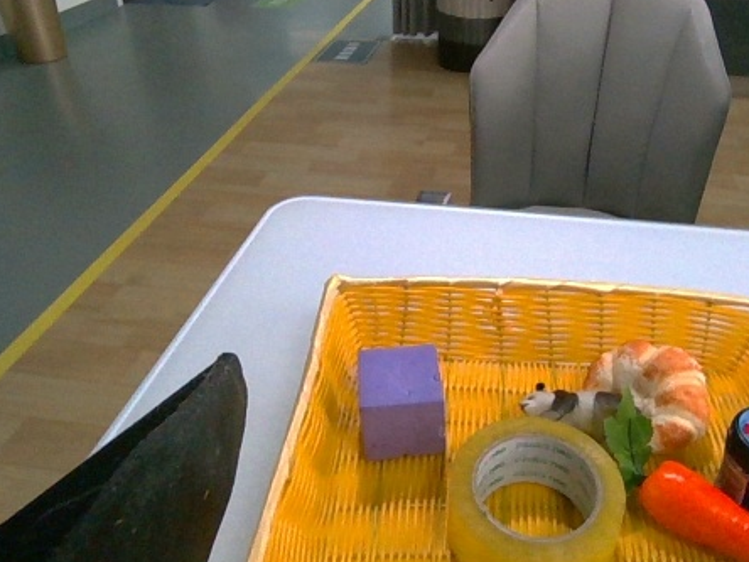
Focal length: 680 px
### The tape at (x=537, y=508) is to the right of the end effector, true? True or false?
true

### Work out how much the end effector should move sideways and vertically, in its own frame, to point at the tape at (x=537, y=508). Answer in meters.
right by 0.053, then down by 0.324

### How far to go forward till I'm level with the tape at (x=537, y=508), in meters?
0.232

